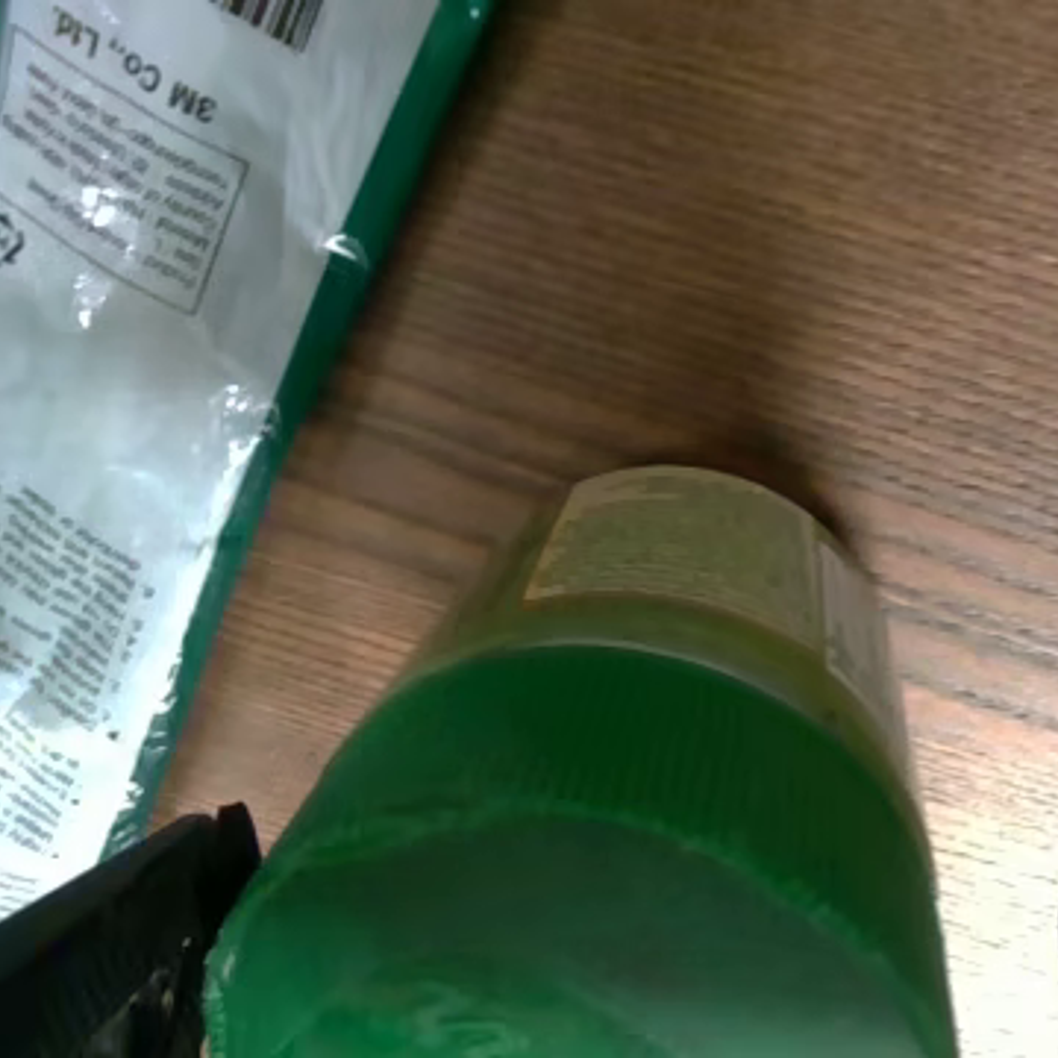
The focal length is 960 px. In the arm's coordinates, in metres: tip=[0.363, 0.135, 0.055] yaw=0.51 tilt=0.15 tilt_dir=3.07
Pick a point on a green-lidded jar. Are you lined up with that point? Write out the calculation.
Green-lidded jar: at (598, 868)
Where the gripper would land: (690, 608)
Gap right in the picture ≈ 0.000 m
Gap up in the picture ≈ 0.019 m, after correcting for the viewing angle (in raw pixels, the point is below the landing spot)
Picture right, in the arm's axes = (cos(yaw), sin(yaw)) = (cos(0.51), sin(0.51)) = (0.873, 0.488)
Picture up, in the arm's axes = (-sin(yaw), cos(yaw)) = (-0.488, 0.873)
Move = gap right · picture right + gap up · picture up = 0.000 · (0.873, 0.488) + 0.019 · (-0.488, 0.873) = (-0.009, 0.017) m
New position = tip + move = (0.363, 0.135) + (-0.009, 0.017) = (0.354, 0.152) m
Length of the move = √((-0.009)² + 0.017²) = 0.019 m
Lined up (within 0.02 m)? 0.019 < 0.02, so yes
